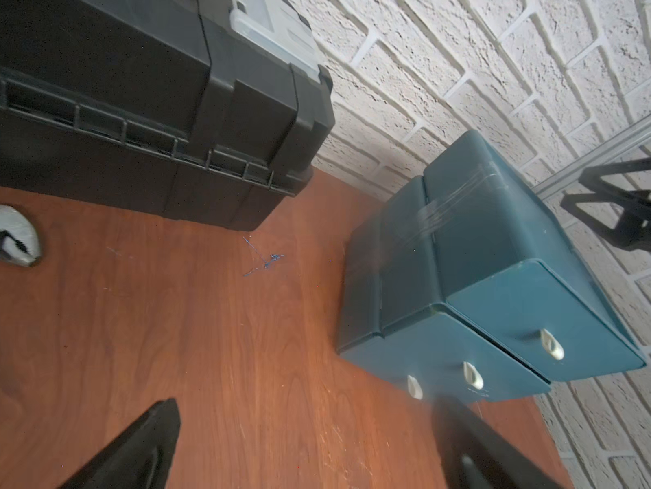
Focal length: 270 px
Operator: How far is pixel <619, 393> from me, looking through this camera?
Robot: Roughly 22.8 in.
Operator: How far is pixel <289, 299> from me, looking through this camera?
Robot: Roughly 13.6 in.
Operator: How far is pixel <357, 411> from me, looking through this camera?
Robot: Roughly 12.8 in.
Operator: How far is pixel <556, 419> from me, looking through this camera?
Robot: Roughly 25.3 in.
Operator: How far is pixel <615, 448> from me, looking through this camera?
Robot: Roughly 22.3 in.
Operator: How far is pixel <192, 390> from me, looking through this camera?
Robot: Roughly 9.1 in.
